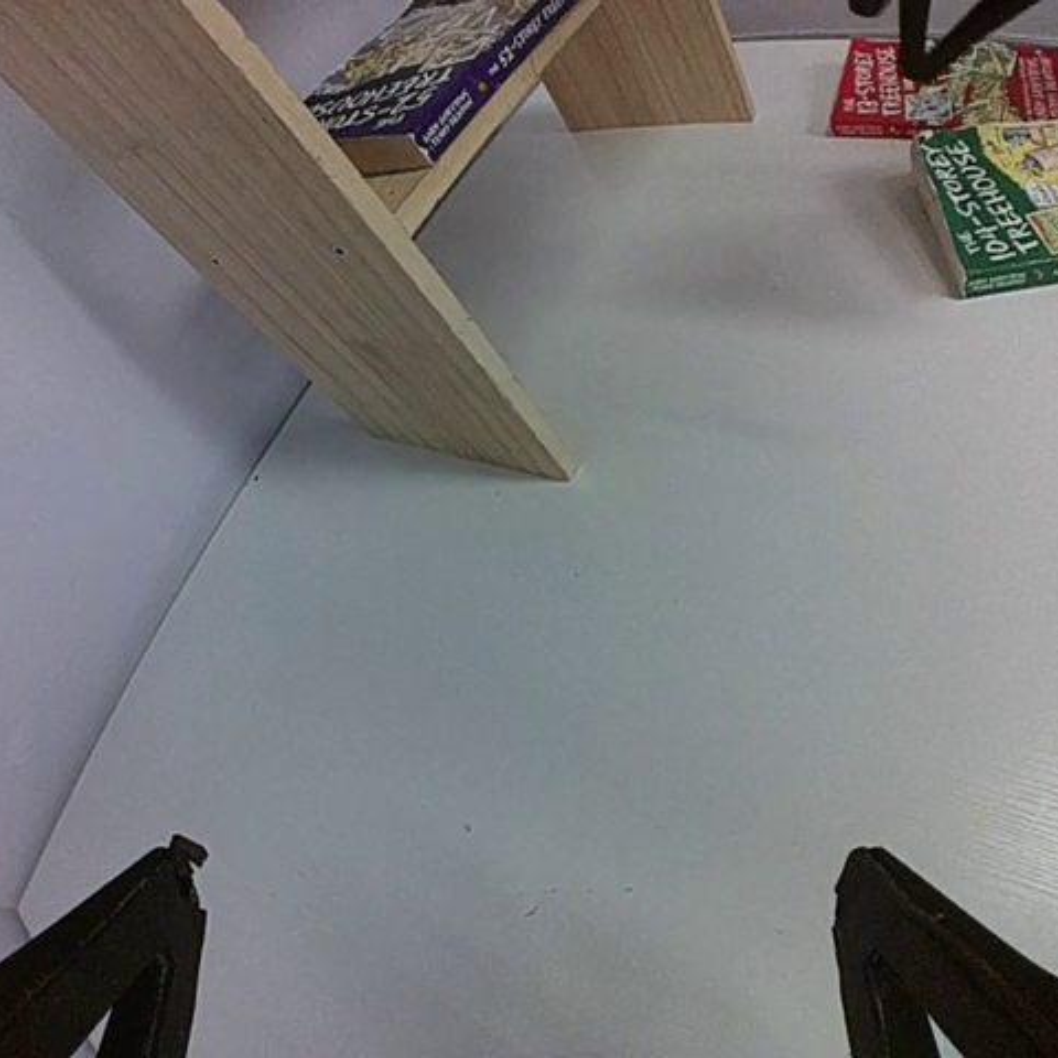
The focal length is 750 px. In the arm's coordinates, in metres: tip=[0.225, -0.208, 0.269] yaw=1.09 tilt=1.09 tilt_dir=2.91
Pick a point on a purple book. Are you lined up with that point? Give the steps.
Purple book: pixel (408, 89)
Going straight down, the gripper lands at: (781, 929)
Gap right in the picture ≈ -0.077 m
Gap up in the picture ≈ 0.367 m
Picture right, in the arm's axes = (cos(yaw), sin(yaw)) = (cos(1.09), sin(1.09)) = (0.462, 0.887)
Picture up, in the arm's axes = (-sin(yaw), cos(yaw)) = (-0.887, 0.462)
Move = gap right * picture right + gap up * picture up = -0.077 * (0.462, 0.887) + 0.367 * (-0.887, 0.462) = (-0.361, 0.101) m
New position = tip + move = (0.225, -0.208) + (-0.361, 0.101) = (-0.136, -0.107) m
Distance to move = sqrt((-0.361)^2 + 0.101^2) = 0.375 m
Lined up (within 0.02 m)? 0.375 >= 0.02, so no
